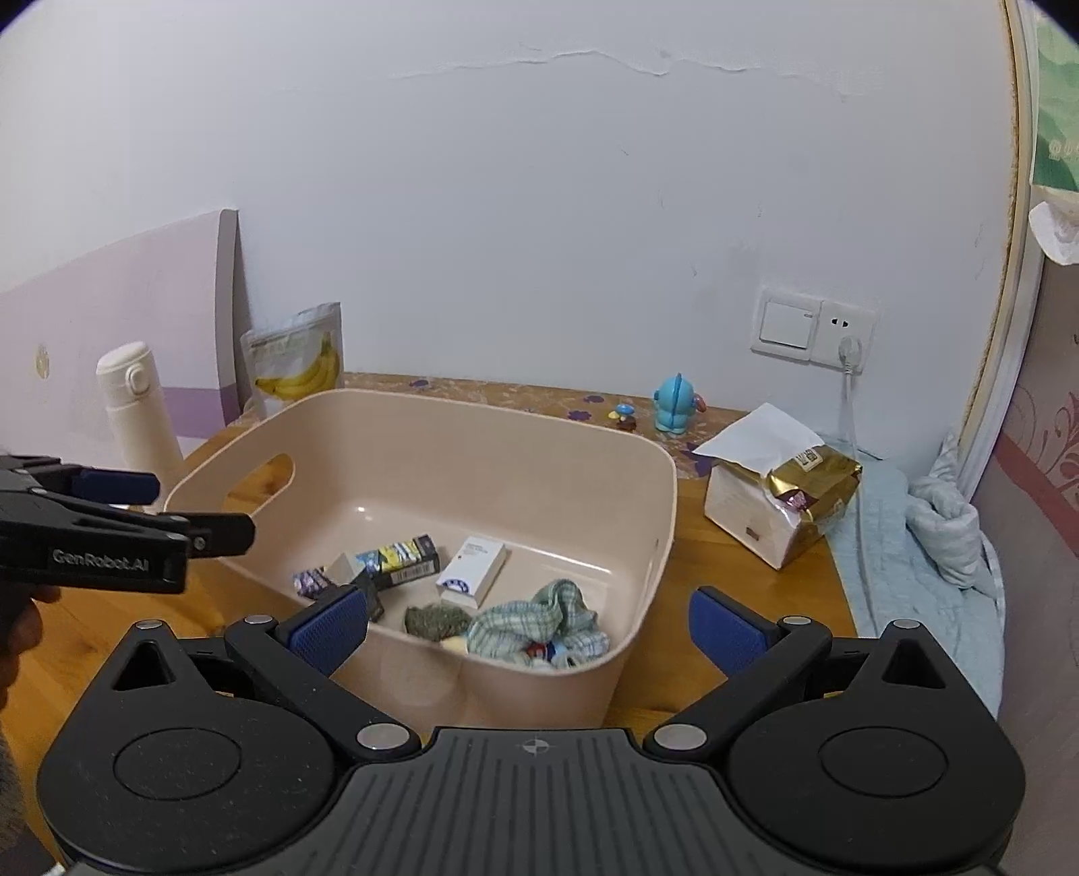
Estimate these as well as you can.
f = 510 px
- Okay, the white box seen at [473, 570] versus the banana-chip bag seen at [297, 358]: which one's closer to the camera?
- the white box
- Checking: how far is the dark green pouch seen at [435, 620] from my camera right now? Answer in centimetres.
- approx. 30.4 centimetres
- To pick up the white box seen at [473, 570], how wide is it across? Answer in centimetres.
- approx. 3.7 centimetres
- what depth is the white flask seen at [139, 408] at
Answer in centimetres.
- approx. 35.7 centimetres
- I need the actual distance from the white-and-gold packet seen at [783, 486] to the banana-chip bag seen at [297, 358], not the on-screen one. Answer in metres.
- approx. 0.507 metres
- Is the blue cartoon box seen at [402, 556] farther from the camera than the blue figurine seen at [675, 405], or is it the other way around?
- the blue figurine
